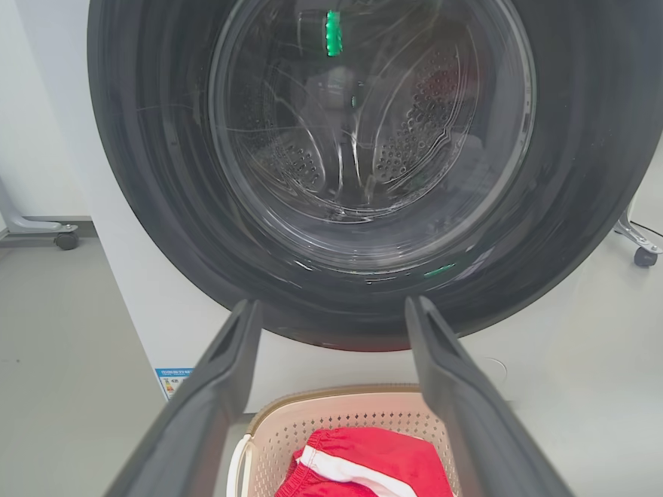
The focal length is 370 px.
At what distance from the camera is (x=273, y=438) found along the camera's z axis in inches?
16.74

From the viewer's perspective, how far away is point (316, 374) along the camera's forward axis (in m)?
0.491

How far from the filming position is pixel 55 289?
0.798 meters

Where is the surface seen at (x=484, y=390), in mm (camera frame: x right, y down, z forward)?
(28, 26, 69)

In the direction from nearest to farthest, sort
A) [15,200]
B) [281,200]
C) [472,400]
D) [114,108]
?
[472,400], [114,108], [281,200], [15,200]

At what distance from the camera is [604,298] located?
82.1 cm

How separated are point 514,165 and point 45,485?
675 millimetres

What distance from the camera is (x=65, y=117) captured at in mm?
319

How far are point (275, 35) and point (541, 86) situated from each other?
22.7 centimetres

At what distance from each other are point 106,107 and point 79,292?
26.16 inches

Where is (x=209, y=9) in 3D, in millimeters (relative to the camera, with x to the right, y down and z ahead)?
(-95, -186, 279)

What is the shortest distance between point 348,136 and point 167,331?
1.023 feet

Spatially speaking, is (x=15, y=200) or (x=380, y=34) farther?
(x=15, y=200)

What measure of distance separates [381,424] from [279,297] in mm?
208

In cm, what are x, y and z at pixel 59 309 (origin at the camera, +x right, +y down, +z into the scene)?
(-55.9, 12.7, 74.5)

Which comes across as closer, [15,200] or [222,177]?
[222,177]

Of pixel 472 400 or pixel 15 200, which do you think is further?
pixel 15 200

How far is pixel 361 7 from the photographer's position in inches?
12.04

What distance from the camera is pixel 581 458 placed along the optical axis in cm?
50.5

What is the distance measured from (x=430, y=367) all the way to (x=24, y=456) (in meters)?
0.662

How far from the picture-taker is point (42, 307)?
0.751 meters

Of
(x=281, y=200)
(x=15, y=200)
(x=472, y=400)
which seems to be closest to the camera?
(x=472, y=400)

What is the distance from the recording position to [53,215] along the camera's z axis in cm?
92.3
